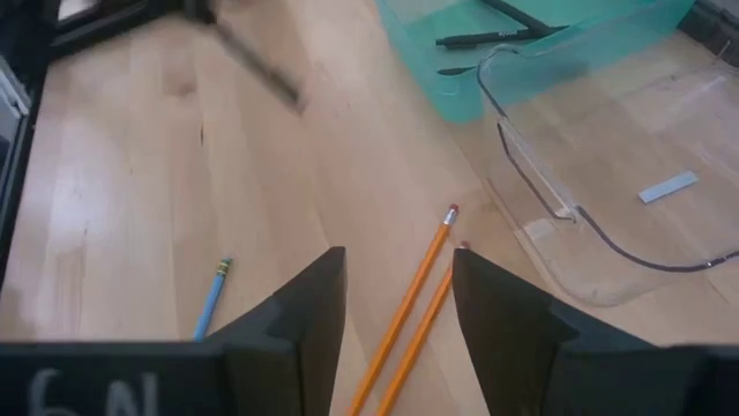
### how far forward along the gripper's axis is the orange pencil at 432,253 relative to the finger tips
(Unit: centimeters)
16.5 cm

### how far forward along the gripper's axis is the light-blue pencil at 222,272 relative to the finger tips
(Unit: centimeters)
18.6 cm

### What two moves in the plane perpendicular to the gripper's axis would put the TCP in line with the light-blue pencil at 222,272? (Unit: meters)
0.136 m left / 0.109 m down

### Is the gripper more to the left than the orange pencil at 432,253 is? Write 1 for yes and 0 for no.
1

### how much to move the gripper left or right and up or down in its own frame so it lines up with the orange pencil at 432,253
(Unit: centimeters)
3.9 cm right / 7.9 cm down

